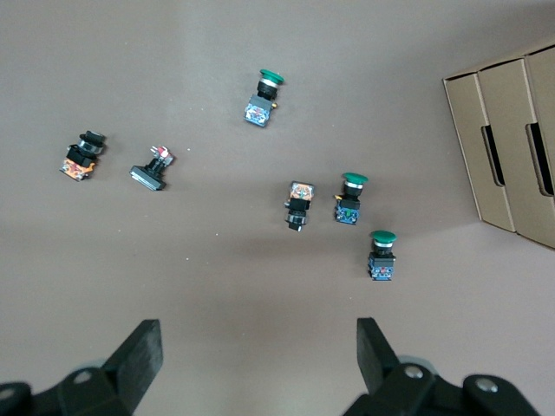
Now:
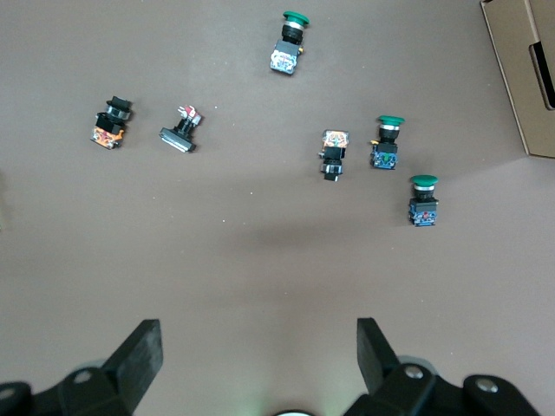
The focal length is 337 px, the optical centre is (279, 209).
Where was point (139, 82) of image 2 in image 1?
[115, 119]
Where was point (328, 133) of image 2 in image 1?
[294, 185]
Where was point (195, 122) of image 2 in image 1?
[166, 162]
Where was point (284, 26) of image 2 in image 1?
[260, 82]
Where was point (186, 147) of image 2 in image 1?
[154, 186]
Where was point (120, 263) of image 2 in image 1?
[78, 293]
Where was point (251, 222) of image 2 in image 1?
[215, 262]
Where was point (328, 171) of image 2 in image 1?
[292, 221]
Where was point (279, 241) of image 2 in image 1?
[241, 283]
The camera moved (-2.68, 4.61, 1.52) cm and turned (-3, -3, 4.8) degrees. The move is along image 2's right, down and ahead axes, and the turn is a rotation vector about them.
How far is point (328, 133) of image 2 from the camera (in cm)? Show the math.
Same point in image 1: (294, 185)
Lens distortion: small
With the camera's turn undone = (294, 185) rotated by (3, 3, -4.8) degrees = (309, 165)
Disparity in y = 165 − 133 = 32 px
Pixels from centre = 165 − 209 = -44 px
Depth = (focal length × move down − pixels from centre × move ahead) / disparity = (337 × 4.61 − (-44) × 1.52) / 32 = (1553.57 − (-66.88)) / 32 = 1620.45 / 32 = 50.6 cm
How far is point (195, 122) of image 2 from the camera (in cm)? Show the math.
Same point in image 1: (166, 162)
Lens distortion: small
With the camera's turn undone = (166, 162) rotated by (3, 3, -4.8) degrees = (180, 154)
Disparity in y = 154 − 122 = 32 px
Pixels from centre = 154 − 209 = -55 px
Depth = (focal length × move down − pixels from centre × move ahead) / disparity = (337 × 4.61 − (-55) × 1.52) / 32 = (1553.57 − (-83.6)) / 32 = 1637.17 / 32 = 51.2 cm
